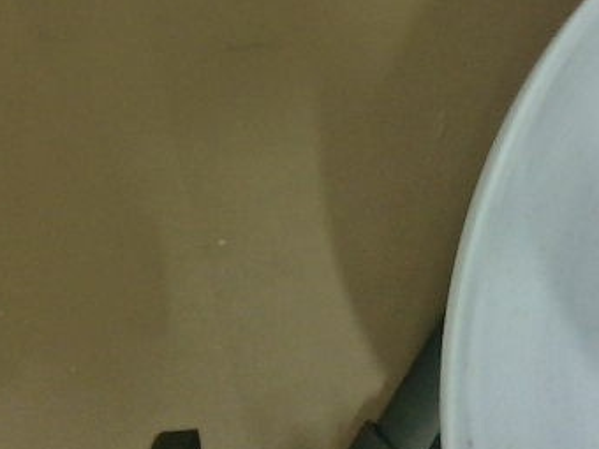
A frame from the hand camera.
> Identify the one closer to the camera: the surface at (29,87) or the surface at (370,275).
the surface at (29,87)
